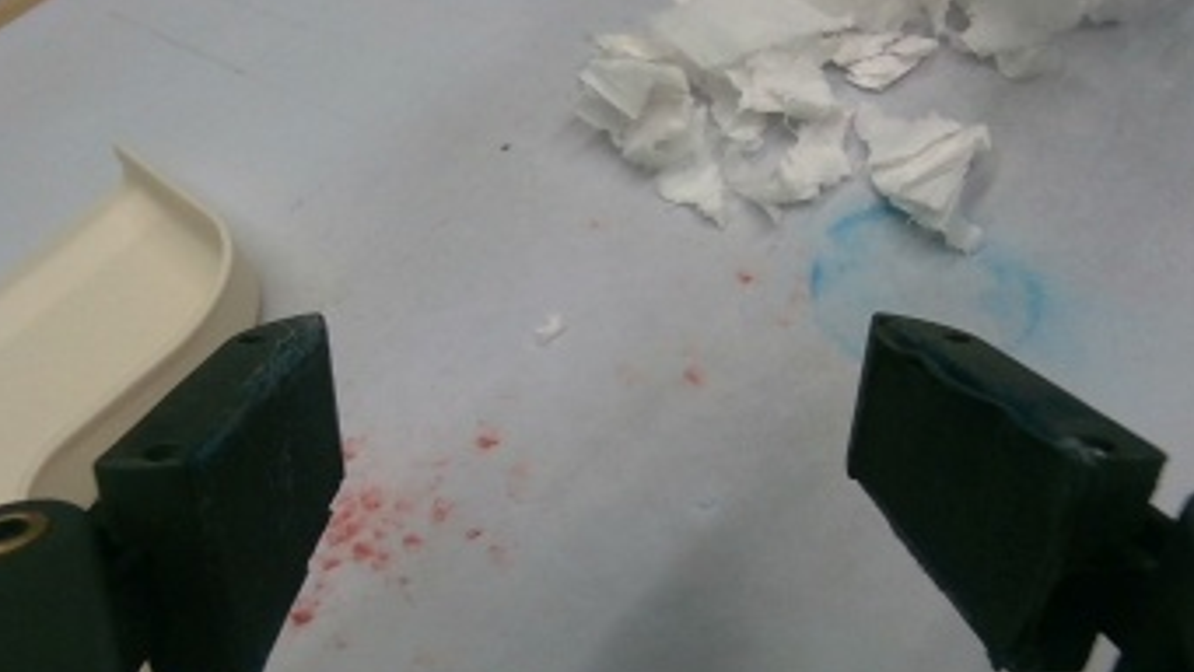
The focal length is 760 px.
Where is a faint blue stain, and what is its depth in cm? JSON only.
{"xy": [884, 267], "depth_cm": 16.6}
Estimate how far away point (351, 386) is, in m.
0.178
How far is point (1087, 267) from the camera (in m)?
0.155
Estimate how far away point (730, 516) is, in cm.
14.2
